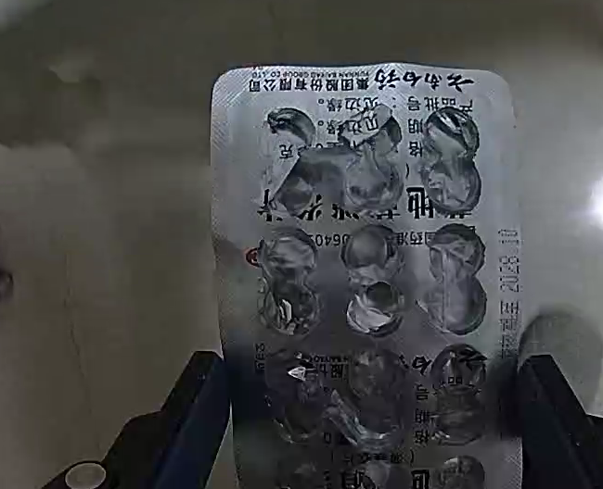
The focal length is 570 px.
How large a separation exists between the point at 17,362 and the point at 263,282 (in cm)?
104.6

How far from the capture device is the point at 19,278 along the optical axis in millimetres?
959

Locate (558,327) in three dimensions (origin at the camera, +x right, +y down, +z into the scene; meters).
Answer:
(0.371, 0.125, 0.768)

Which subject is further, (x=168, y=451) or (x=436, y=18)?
(x=436, y=18)

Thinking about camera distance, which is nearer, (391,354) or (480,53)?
(391,354)

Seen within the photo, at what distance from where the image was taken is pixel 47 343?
950 mm

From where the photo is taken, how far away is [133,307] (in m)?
0.87

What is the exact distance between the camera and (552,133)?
75.1cm

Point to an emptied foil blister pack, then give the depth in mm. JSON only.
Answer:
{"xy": [365, 311], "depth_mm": 118}

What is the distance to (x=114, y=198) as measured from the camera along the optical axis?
0.86 metres

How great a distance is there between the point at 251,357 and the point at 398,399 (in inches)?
1.28

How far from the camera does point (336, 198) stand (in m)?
0.12

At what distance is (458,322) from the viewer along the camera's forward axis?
0.376ft

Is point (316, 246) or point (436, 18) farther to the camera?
point (436, 18)

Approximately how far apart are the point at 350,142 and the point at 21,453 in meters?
1.17

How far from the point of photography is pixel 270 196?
0.397 feet

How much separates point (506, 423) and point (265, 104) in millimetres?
87

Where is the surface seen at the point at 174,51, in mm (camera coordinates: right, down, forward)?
(-196, -287, 814)
